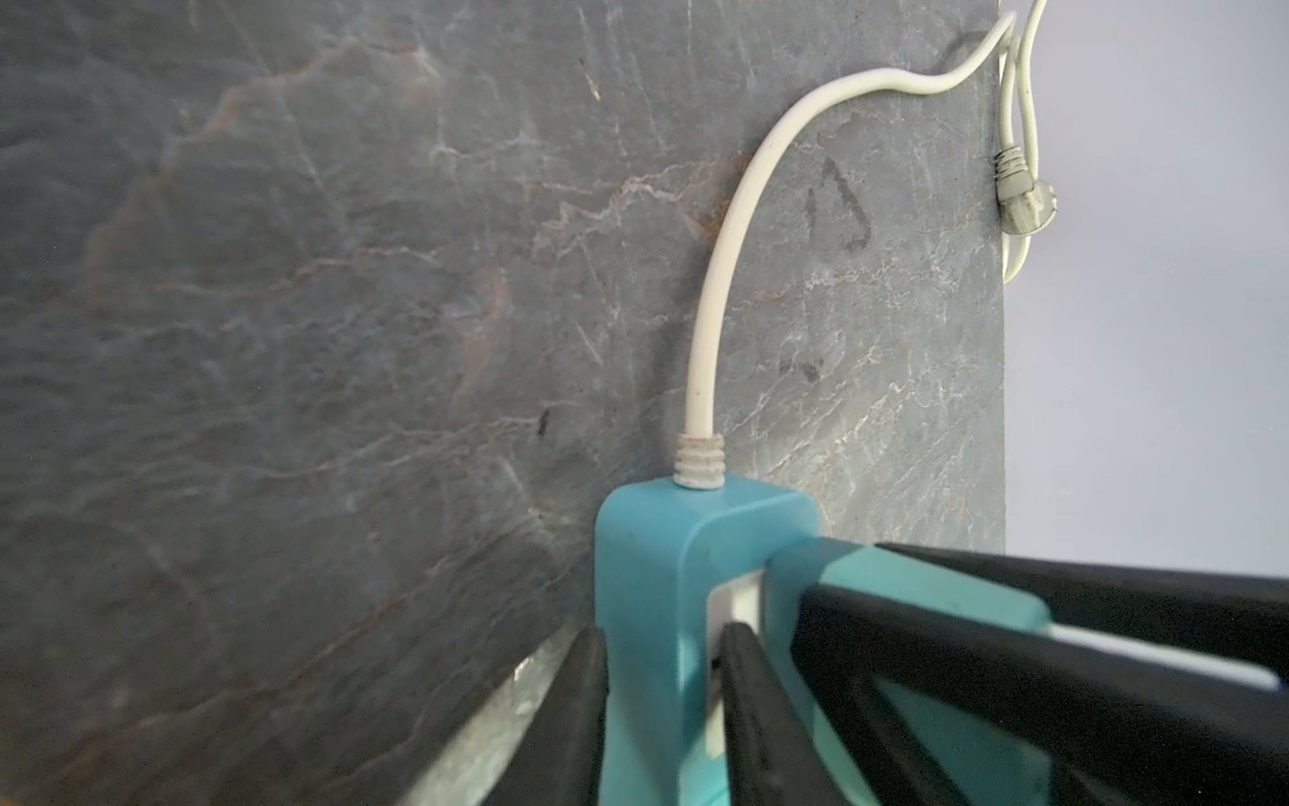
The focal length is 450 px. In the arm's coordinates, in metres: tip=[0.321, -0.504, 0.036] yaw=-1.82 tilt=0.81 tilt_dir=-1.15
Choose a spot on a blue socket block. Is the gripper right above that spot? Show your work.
Blue socket block: at (677, 541)
Going straight down, the gripper lands at: (648, 657)
Offset right in the image ≈ 0.001 m
Offset up in the image ≈ 0.024 m
Image right, in the arm's axes = (cos(yaw), sin(yaw)) = (cos(-1.82), sin(-1.82)) = (-0.247, -0.969)
Image up, in the arm's axes = (-sin(yaw), cos(yaw)) = (0.969, -0.247)
Move = offset right × image right + offset up × image up = 0.001 × (-0.247, -0.969) + 0.024 × (0.969, -0.247) = (0.023, -0.007) m
Target = tip + move = (0.321, -0.504) + (0.023, -0.007) = (0.344, -0.511) m
Distance to move = √(0.023² + (-0.007)²) = 0.024 m
Lined up (within 0.02 m)? 0.024 ≥ 0.02, so no
